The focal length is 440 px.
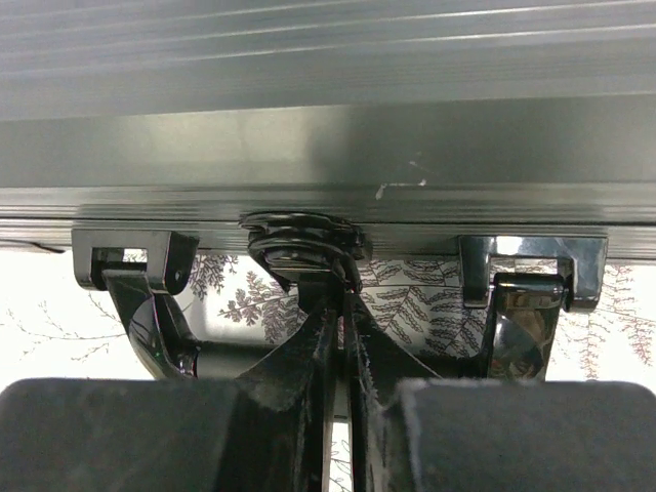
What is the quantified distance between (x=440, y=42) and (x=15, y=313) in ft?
0.70

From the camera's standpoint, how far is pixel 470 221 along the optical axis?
0.343 feet

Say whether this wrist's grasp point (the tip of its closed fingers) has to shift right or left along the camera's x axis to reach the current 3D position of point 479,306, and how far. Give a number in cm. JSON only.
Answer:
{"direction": "right", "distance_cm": 3.7}

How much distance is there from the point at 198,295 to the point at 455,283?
0.338 ft

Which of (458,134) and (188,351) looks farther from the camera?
(188,351)

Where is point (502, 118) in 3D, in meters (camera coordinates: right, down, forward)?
(0.029, -0.021, 0.073)

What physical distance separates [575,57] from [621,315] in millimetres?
113

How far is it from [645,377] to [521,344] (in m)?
0.06

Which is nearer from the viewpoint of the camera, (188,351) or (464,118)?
(464,118)

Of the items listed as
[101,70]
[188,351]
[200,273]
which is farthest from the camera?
[200,273]

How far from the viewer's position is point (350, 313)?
4.92 inches

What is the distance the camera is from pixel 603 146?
0.232 ft

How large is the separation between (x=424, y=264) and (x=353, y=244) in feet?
0.18

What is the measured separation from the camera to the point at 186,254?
14.2 cm

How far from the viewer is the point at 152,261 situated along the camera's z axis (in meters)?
0.14

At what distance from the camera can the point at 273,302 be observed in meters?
0.18

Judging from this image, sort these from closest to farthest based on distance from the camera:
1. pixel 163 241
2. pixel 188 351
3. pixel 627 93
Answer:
pixel 627 93 < pixel 163 241 < pixel 188 351

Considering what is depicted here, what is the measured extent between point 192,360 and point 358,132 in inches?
4.32

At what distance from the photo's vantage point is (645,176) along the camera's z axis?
0.07 m

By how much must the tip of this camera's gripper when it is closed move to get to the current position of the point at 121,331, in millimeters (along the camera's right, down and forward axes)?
(-91, 16, 40)

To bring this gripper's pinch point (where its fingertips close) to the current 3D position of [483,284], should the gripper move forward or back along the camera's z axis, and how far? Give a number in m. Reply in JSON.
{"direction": "back", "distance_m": 0.033}

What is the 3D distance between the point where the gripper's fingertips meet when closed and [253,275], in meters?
0.05

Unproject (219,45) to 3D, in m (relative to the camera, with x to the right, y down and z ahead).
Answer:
(-0.021, -0.038, 0.086)

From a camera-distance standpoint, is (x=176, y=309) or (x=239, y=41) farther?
(x=176, y=309)

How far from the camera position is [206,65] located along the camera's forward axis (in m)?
0.09

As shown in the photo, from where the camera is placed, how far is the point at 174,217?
0.12 meters

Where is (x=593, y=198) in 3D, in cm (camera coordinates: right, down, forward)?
(5.0, -0.9, 8.1)
